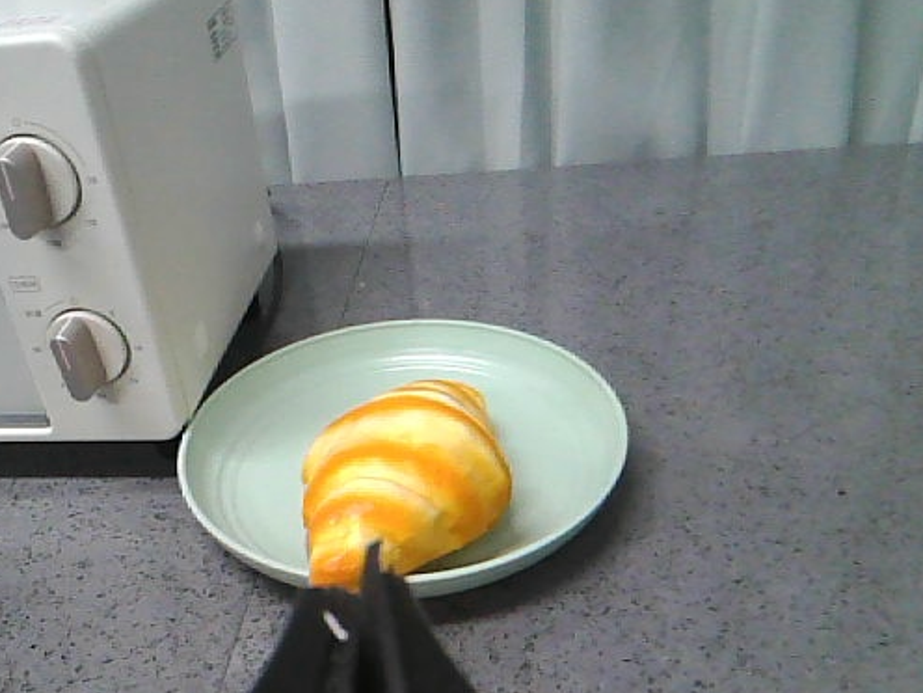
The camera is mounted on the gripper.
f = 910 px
Query: How far does the hand have to reach forward to get level with the plate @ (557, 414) (cm)?
Result: about 30.1 centimeters
Query: What lateral correction lines the TCP up with the plate (cm)?
Result: 9.7 centimeters right
